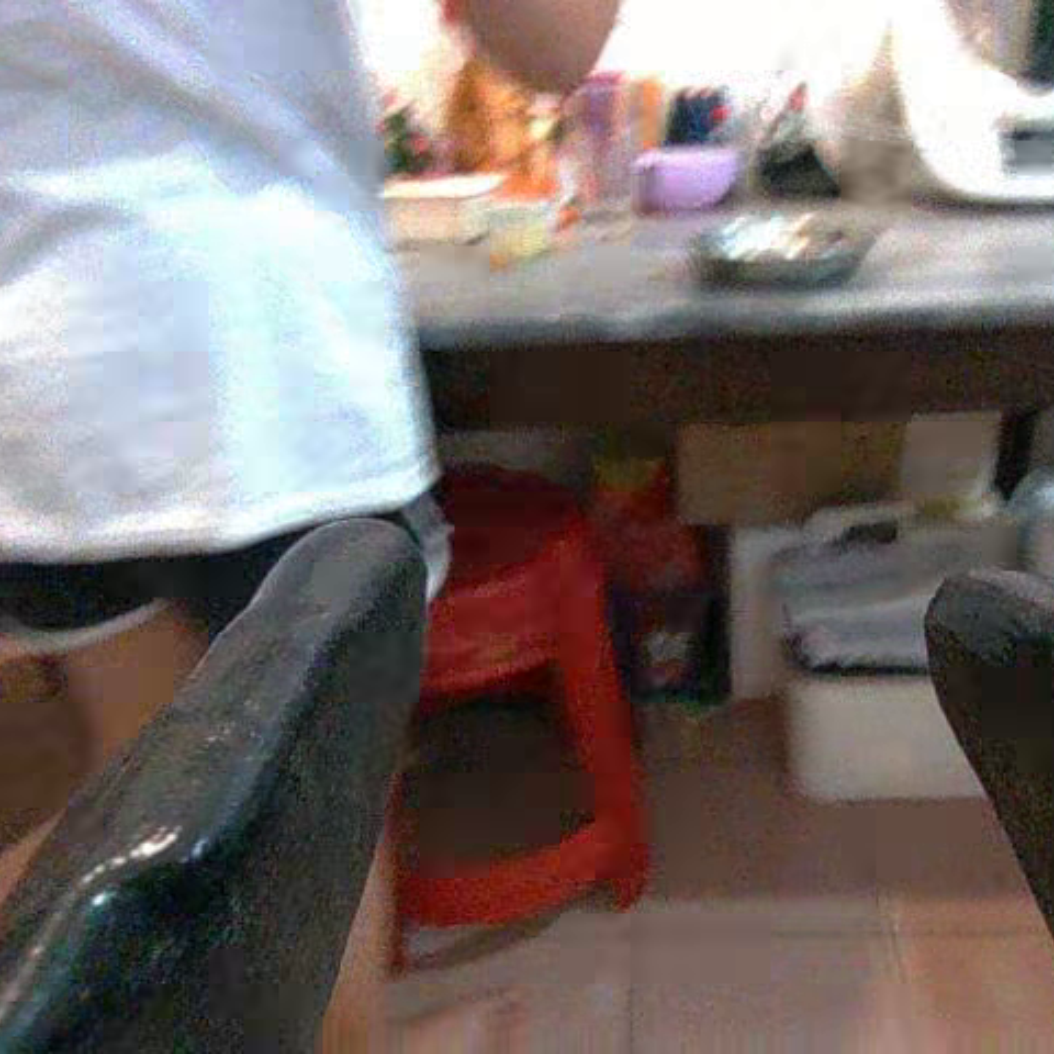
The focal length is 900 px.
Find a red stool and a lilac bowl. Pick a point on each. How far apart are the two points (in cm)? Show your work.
Red stool: at (521, 609), depth ≈ 88.3 cm
Lilac bowl: at (677, 176), depth ≈ 107.6 cm
Gap across the image ≈ 53.0 cm
Depth gap = 107.6 - 88.3 = 19.3 cm
Distance = √(gap across the image² + depth gap²) = √(53.0² + 19.3²) = 56.4 cm
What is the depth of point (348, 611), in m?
0.079
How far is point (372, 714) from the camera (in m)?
0.084
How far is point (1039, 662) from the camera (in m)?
0.084
